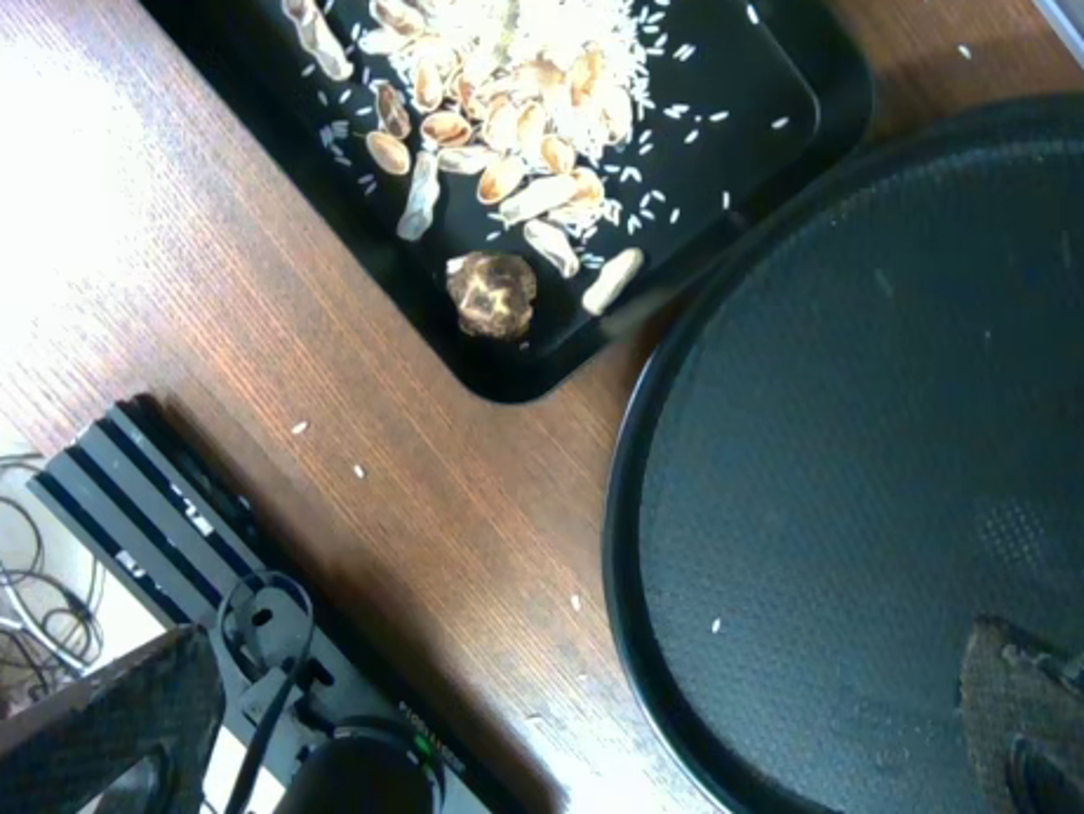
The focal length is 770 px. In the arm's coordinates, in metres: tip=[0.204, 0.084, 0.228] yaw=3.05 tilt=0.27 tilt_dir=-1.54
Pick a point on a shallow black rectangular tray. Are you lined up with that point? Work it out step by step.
Shallow black rectangular tray: at (774, 69)
Spot straight below the gripper: (615, 367)
Error right in the image ≈ 0.062 m
Error up in the image ≈ 0.120 m
Image right, in the arm's axes = (cos(yaw), sin(yaw)) = (cos(3.05), sin(3.05)) = (-0.996, 0.091)
Image up, in the arm's axes = (-sin(yaw), cos(yaw)) = (-0.091, -0.996)
Move = error right × image right + error up × image up = 0.062 × (-0.996, 0.091) + 0.120 × (-0.091, -0.996) = (-0.073, -0.114) m
Target = tip + move = (0.204, 0.084) + (-0.073, -0.114) = (0.131, -0.030) m
Distance to move = √((-0.073)² + (-0.114)²) = 0.135 m
Lined up (within 0.02 m)? 0.135 ≥ 0.02, so no
